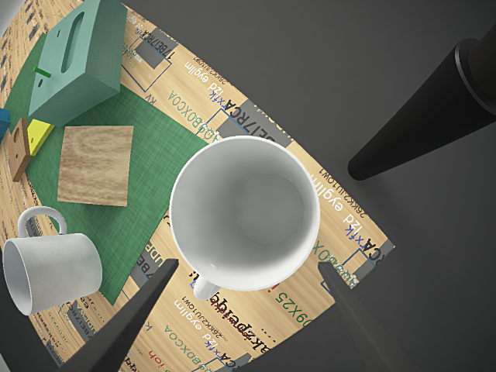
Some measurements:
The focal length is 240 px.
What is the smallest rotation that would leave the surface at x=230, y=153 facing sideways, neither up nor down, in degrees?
~2 deg
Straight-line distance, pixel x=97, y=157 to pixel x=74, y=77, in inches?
~3.7 inches
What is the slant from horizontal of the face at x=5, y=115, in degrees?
~90 deg
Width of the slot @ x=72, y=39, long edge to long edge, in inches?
~1.0 inches
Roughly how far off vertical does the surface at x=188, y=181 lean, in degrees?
~1 deg
